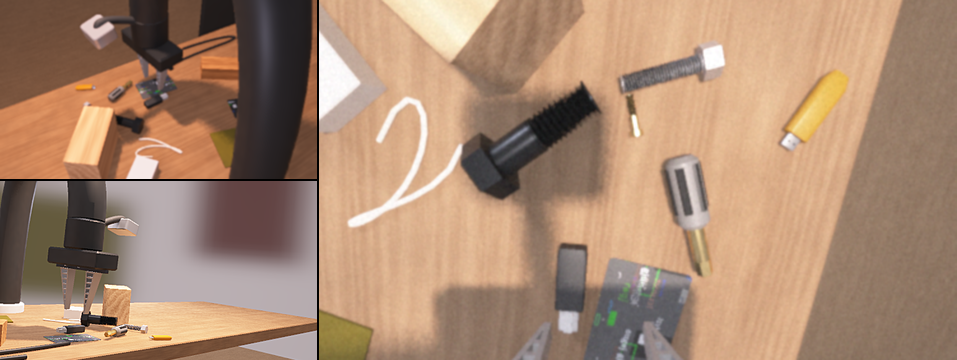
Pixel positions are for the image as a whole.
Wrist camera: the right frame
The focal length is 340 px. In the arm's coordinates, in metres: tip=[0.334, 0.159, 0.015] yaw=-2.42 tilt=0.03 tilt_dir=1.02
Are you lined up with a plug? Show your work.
Plug: pixel (570, 285)
Spot straight below the gripper: (599, 292)
Gap right in the picture ≈ -0.017 m
Gap up in the picture ≈ 0.011 m
Picture right, in the arm's axes = (cos(yaw), sin(yaw)) = (cos(-2.42), sin(-2.42)) = (-0.751, -0.661)
Picture up, in the arm's axes = (-sin(yaw), cos(yaw)) = (0.661, -0.751)
Move = gap right × picture right + gap up × picture up = -0.017 × (-0.751, -0.661) + 0.011 × (0.661, -0.751) = (0.020, 0.003) m
Target = tip + move = (0.334, 0.159) + (0.020, 0.003) = (0.354, 0.162) m
Length of the move = √(0.020² + 0.003²) = 0.02022 m
Lined up (within 0.02 m)? 0.02022 ≥ 0.02, so no
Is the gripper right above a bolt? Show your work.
Bolt: pixel (523, 143)
Spot straight below the gripper: (599, 292)
Gap right in the picture ≈ -0.038 m
Gap up in the picture ≈ 0.095 m
Picture right, in the arm's axes = (cos(yaw), sin(yaw)) = (cos(-2.42), sin(-2.42)) = (-0.751, -0.661)
Picture up, in the arm's axes = (-sin(yaw), cos(yaw)) = (0.661, -0.751)
Move = gap right × picture right + gap up × picture up = -0.038 × (-0.751, -0.661) + 0.095 × (0.661, -0.751) = (0.091, -0.046) m
Target = tip + move = (0.334, 0.159) + (0.091, -0.046) = (0.425, 0.113) m
Length of the move = √(0.091² + (-0.046)²) = 0.102 m
Lined up (within 0.02 m)? 0.102 ≥ 0.02, so no
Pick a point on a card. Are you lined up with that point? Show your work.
Card: pixel (626, 314)
Spot straight below the gripper: (599, 292)
Gap right in the picture ≈ 0.018 m
Gap up in the picture ≈ -0.014 m
Picture right, in the arm's axes = (cos(yaw), sin(yaw)) = (cos(-2.42), sin(-2.42)) = (-0.751, -0.661)
Picture up, in the arm's axes = (-sin(yaw), cos(yaw)) = (0.661, -0.751)
Move = gap right × picture right + gap up × picture up = 0.018 × (-0.751, -0.661) + (-0.014) × (0.661, -0.751) = (-0.023, -0.001) m
Target = tip + move = (0.334, 0.159) + (-0.023, -0.001) = (0.311, 0.158) m
Length of the move = √((-0.023)² + (-0.001)²) = 0.023 m
Lined up (within 0.02 m)? 0.023 ≥ 0.02, so no
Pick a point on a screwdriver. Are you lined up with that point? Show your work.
Screwdriver: pixel (691, 206)
Spot straight below the gripper: (599, 292)
Gap right in the picture ≈ 0.050 m
Gap up in the picture ≈ 0.061 m
Picture right, in the arm's axes = (cos(yaw), sin(yaw)) = (cos(-2.42), sin(-2.42)) = (-0.751, -0.661)
Picture up, in the arm's axes = (-sin(yaw), cos(yaw)) = (0.661, -0.751)
Move = gap right × picture right + gap up × picture up = 0.050 × (-0.751, -0.661) + 0.061 × (0.661, -0.751) = (0.003, -0.079) m
Target = tip + move = (0.334, 0.159) + (0.003, -0.079) = (0.337, 0.080) m
Length of the move = √(0.003² + (-0.079)²) = 0.079 m
Lined up (within 0.02 m)? 0.079 ≥ 0.02, so no
